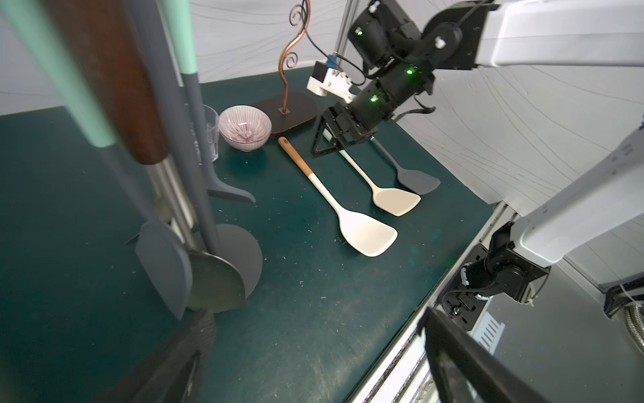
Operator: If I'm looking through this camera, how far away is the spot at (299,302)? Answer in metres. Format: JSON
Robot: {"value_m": 0.373}
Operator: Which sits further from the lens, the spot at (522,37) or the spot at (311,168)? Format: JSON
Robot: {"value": "spot at (311,168)"}
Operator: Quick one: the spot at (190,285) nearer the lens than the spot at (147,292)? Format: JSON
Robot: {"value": true}
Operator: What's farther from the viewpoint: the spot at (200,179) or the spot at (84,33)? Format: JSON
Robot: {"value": "spot at (200,179)"}
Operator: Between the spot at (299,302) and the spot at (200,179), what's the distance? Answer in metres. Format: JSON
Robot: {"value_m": 0.259}
